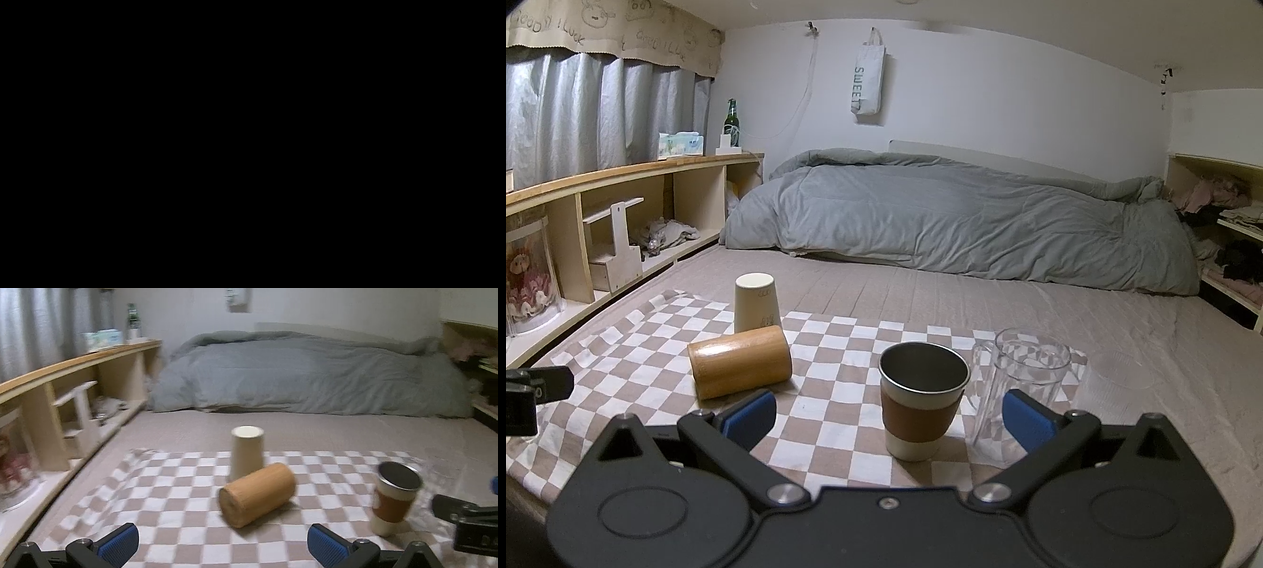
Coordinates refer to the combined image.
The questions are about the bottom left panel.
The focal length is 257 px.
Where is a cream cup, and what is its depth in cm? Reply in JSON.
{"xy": [247, 450], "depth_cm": 46.6}
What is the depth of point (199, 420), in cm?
103.4
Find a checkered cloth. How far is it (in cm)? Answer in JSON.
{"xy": [161, 545], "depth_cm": 36.8}
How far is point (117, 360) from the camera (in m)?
1.119
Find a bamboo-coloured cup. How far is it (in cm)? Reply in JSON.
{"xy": [256, 494], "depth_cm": 38.2}
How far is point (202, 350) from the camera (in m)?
1.202
